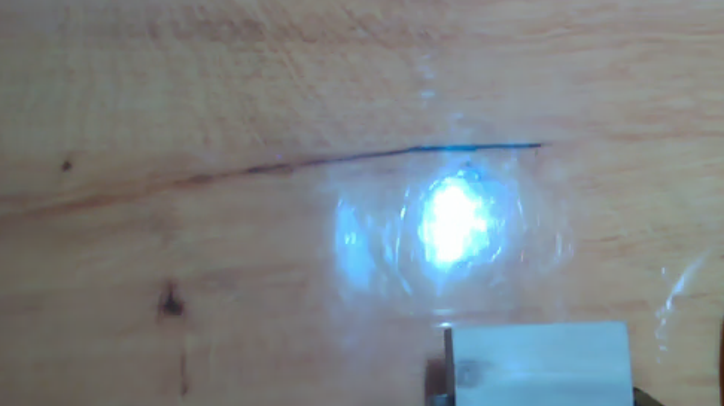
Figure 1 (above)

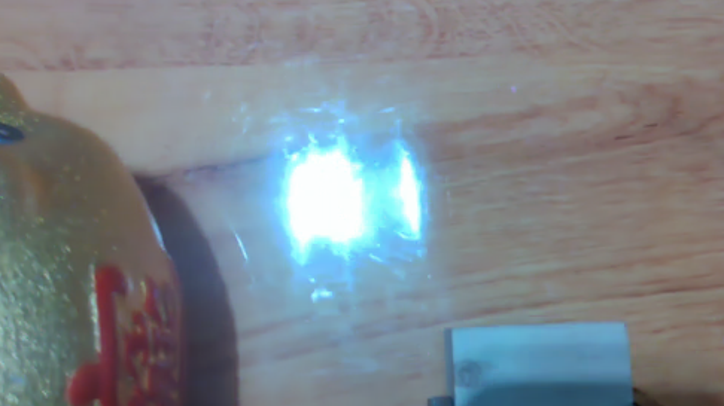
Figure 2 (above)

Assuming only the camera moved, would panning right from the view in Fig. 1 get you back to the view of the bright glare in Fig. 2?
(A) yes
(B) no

(A) yes

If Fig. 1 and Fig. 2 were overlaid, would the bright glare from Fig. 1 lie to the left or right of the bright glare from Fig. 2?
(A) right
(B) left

(A) right

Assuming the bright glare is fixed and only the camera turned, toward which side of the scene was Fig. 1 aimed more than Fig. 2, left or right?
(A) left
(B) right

(A) left

